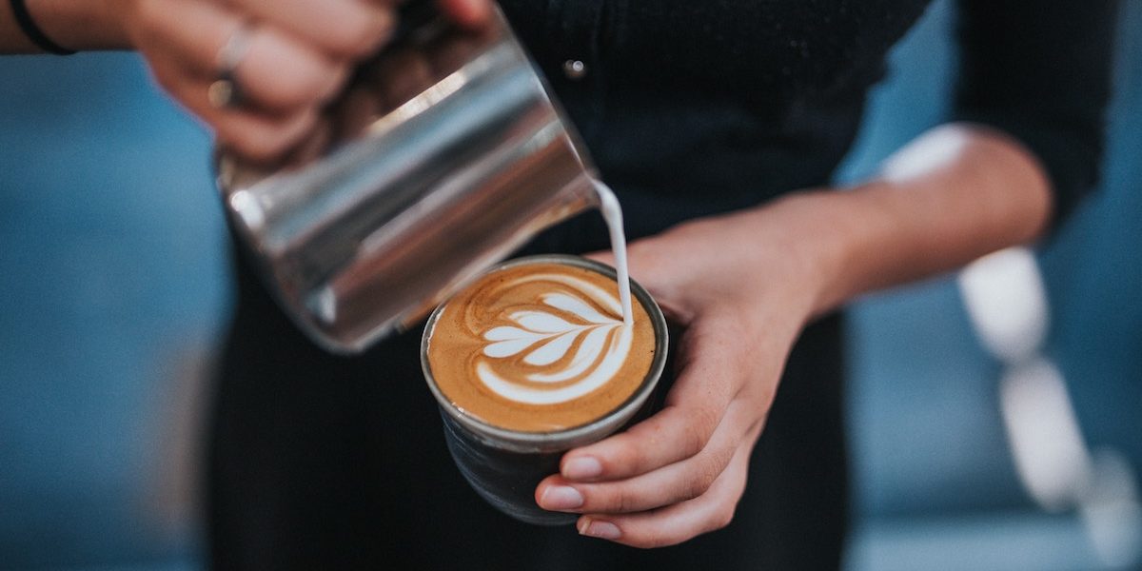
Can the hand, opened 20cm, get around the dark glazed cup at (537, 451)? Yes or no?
yes
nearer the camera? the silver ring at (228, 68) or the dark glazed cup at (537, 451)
the silver ring
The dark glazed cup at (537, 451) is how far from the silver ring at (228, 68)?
about 15.6cm
